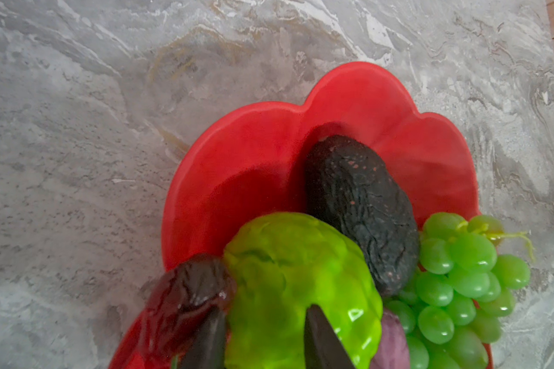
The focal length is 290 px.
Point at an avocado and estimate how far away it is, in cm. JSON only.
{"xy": [356, 198], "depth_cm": 15.0}
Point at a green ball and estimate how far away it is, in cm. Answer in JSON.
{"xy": [293, 263], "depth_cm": 11.3}
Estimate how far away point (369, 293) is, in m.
0.118
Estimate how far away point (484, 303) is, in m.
0.173
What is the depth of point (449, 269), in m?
0.159
